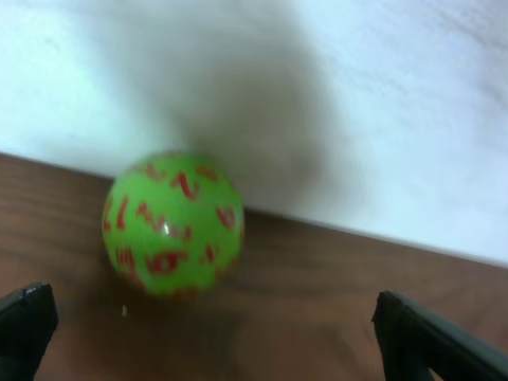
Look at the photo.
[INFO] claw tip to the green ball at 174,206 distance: 2.0 in.
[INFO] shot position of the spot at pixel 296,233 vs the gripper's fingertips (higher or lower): Higher.
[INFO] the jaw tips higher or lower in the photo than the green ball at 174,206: Lower.
